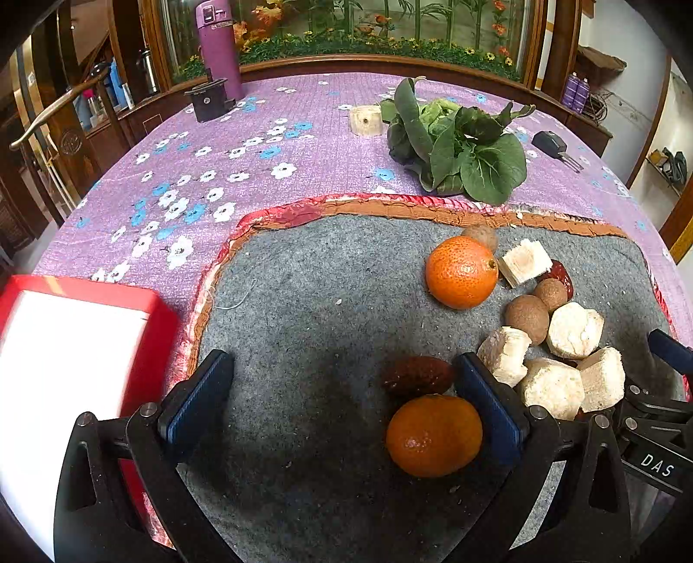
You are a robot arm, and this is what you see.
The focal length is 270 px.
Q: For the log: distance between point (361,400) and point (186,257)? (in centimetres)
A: roughly 14.4 cm
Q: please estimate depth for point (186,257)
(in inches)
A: roughly 6.3 in
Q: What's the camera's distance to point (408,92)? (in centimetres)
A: roughly 13.6 cm
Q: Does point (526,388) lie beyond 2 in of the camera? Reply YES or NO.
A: YES
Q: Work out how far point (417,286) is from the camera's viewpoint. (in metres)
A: roughly 0.133 m
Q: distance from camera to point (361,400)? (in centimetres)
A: roughly 10.3 cm
